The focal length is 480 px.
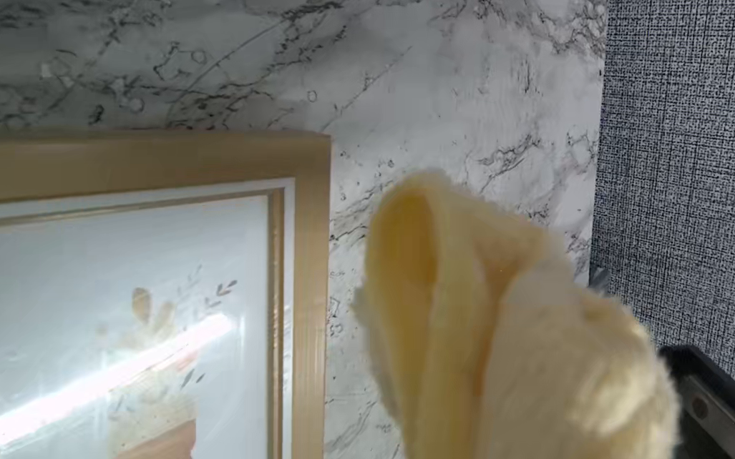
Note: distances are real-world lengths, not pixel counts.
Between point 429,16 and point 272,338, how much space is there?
7.35 inches

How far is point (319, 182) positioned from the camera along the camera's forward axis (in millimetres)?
231

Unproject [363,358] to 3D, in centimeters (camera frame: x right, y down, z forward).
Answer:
(0.1, 7.5, 31.5)

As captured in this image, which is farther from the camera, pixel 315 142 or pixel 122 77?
pixel 315 142

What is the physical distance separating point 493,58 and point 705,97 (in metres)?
0.317

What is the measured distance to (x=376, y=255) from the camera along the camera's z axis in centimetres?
10.1

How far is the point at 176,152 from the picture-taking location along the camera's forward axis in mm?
189

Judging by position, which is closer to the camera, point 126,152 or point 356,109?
point 126,152

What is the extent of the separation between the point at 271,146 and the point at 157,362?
0.087m

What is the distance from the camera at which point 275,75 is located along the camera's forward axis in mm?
224

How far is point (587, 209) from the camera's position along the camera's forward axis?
55.7 cm

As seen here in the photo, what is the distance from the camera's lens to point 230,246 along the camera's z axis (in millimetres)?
216

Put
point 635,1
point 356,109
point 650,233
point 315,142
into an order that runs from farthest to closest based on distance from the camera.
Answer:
point 650,233
point 635,1
point 356,109
point 315,142

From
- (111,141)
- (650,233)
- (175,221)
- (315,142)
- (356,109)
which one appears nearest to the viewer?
(111,141)

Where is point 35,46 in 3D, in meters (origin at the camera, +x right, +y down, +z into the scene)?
(-0.097, -0.053, 0.171)

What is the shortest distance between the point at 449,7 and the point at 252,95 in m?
0.142

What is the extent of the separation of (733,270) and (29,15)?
63.4cm

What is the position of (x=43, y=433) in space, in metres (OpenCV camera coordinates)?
(-0.100, 0.060, 0.190)

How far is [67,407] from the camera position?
19.3 cm

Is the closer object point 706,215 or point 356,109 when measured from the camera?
point 356,109

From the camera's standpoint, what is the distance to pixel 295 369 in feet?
0.831

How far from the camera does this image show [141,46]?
0.621 ft

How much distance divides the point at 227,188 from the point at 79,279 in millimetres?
53
